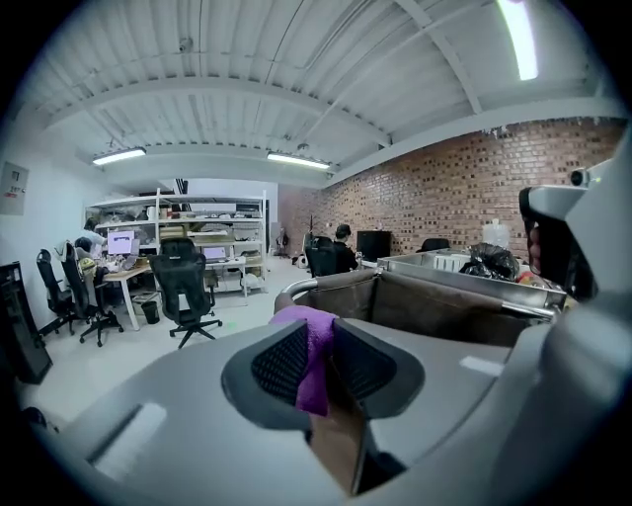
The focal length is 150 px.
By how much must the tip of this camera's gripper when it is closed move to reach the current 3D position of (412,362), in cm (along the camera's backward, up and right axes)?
(6.4, 0.3, 3.2)

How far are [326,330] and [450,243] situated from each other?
2286 millimetres

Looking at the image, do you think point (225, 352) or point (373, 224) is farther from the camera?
point (373, 224)

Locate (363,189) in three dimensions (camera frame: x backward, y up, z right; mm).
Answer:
(-2926, 1079, 972)

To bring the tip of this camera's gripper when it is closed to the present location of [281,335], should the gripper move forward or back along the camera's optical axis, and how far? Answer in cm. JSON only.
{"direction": "back", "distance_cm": 3.3}

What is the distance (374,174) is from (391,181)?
440mm

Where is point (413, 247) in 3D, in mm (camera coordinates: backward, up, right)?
(-2030, -95, 1456)

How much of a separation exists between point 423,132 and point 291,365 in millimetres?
3037

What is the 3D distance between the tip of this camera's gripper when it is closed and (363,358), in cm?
4.6

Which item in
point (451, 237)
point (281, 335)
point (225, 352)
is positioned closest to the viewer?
point (225, 352)

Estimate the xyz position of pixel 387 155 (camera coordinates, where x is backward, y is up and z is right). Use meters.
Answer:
(-2.408, 1.593, 1.313)

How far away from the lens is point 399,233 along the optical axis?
2242 millimetres

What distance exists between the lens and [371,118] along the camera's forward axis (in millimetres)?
2086

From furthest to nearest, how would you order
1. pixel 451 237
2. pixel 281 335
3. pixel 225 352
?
pixel 451 237 > pixel 281 335 > pixel 225 352

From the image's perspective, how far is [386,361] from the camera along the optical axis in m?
0.054

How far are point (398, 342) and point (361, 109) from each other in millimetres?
2994

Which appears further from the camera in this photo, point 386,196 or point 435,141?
point 386,196

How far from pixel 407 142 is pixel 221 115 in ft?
11.083

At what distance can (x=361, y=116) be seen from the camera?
2.093 meters

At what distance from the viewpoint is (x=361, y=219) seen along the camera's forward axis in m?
2.960

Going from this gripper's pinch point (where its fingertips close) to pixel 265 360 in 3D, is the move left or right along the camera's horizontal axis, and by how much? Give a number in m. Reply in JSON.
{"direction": "left", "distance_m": 0.033}

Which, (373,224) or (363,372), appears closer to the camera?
(363,372)

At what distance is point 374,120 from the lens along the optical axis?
2.111m

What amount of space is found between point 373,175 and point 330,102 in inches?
61.01

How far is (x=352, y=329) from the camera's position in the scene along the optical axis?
0.088 metres

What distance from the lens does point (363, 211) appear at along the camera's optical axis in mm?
2919

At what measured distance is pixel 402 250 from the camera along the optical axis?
2175 millimetres
